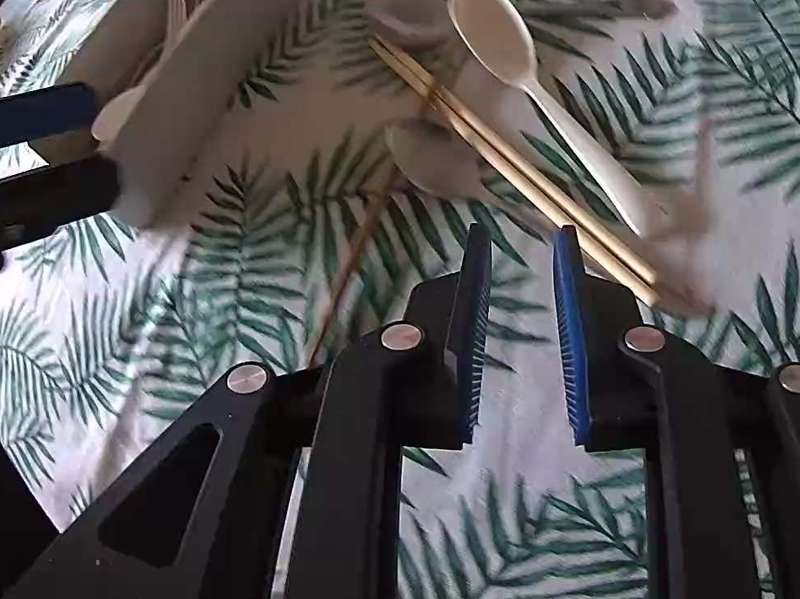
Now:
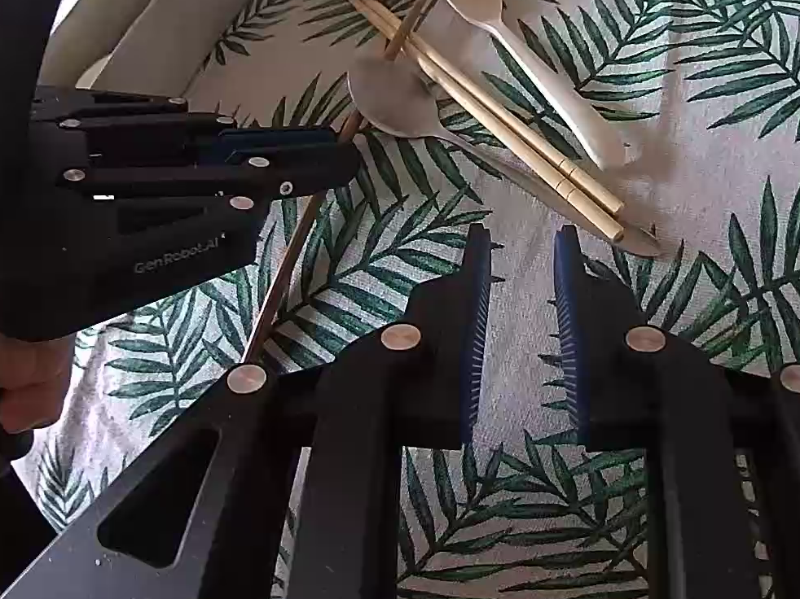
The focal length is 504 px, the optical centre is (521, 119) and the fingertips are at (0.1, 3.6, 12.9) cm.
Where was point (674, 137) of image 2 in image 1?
[707, 202]
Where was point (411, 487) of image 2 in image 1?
[467, 531]
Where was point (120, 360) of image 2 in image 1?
[156, 409]
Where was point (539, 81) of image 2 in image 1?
[574, 144]
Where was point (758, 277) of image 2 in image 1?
[781, 333]
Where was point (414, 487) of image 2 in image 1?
[469, 531]
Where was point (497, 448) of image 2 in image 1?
[546, 492]
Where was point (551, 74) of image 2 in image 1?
[587, 137]
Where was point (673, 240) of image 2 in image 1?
[706, 302]
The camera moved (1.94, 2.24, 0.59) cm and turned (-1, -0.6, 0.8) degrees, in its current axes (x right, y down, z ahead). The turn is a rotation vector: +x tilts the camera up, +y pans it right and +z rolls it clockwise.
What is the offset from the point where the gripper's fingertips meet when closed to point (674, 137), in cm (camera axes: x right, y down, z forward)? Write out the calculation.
Match in image 1: (707, 202)
Lens distortion: too large to triangulate
Estimated depth ≈ 18.7 cm
Right of the camera ≈ 5.9 cm
Down from the camera ≈ 0.7 cm
Offset = (right, down, depth) - fingertips = (5.9, 0.7, 18.7) - (0.1, 3.6, 12.9) = (5.8, -2.9, 5.8) cm
Would closing now pinch that exact spot? no
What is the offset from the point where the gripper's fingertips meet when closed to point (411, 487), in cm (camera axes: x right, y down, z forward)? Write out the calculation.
Match in image 1: (467, 531)
Lens distortion: too large to triangulate
Estimated depth ≈ 12.6 cm
Right of the camera ≈ -3.5 cm
Down from the camera ≈ 11.8 cm
Offset = (right, down, depth) - fingertips = (-3.5, 11.8, 12.6) - (0.1, 3.6, 12.9) = (-3.6, 8.2, -0.3) cm
Would closing now pinch that exact spot? no
